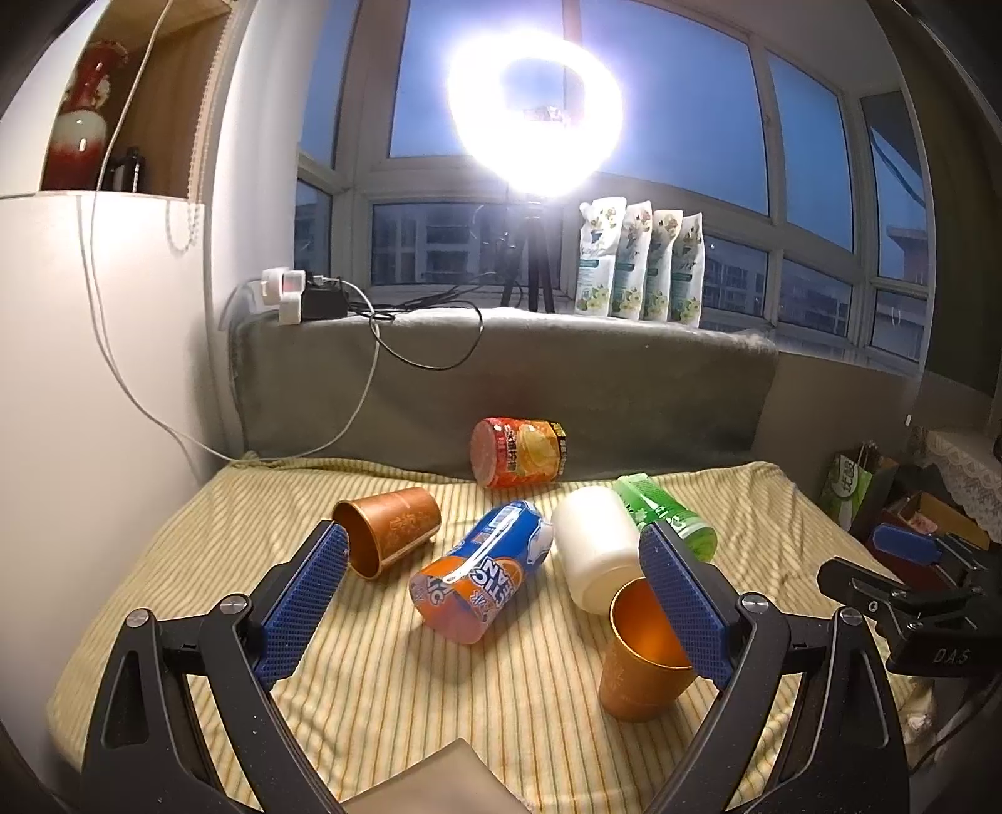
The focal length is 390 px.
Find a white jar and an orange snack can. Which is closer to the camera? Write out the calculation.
White jar: pixel (595, 545), depth ≈ 26.6 cm
Orange snack can: pixel (520, 454), depth ≈ 42.4 cm
Comparison: 26.6 < 42.4
Closer: white jar
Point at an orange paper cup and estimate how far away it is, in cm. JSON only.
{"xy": [639, 658], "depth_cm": 15.0}
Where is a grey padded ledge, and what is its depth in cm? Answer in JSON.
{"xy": [501, 376], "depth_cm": 48.4}
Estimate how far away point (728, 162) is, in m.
1.04
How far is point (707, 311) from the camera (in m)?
1.26
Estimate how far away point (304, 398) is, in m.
0.48
